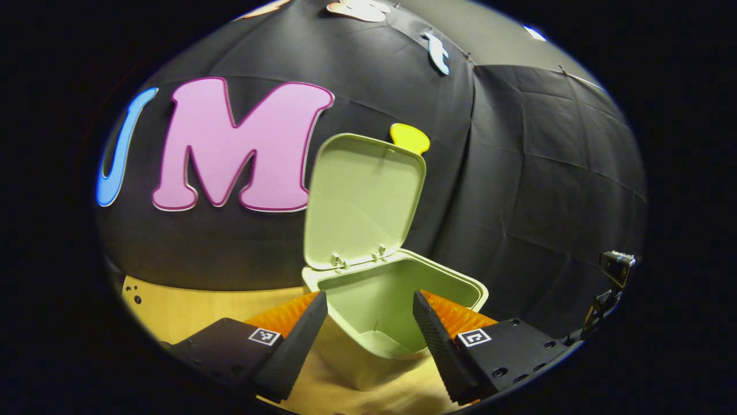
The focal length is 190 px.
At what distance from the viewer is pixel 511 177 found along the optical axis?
436mm

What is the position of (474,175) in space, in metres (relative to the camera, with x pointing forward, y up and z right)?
(0.509, 0.139, 0.341)

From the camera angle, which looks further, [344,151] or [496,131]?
[496,131]

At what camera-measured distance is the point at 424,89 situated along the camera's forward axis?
1.258ft

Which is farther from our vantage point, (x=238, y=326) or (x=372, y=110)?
(x=372, y=110)

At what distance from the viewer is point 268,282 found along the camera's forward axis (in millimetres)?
433

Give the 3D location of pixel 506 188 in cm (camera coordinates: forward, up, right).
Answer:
(44.4, 8.9, 42.3)

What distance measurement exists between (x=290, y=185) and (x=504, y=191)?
585mm

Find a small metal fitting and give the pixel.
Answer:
(617, 265)

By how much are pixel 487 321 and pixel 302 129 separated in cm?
42.2

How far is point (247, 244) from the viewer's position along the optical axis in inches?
14.21

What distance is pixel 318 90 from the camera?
0.302 m

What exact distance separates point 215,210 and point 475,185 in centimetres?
70.8

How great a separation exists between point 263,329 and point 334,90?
0.456m

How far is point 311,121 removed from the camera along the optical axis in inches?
12.82

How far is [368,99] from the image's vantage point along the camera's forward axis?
1.153 feet

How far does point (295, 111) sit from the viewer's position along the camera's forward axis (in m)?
0.300

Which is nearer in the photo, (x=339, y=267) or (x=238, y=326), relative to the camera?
(x=238, y=326)
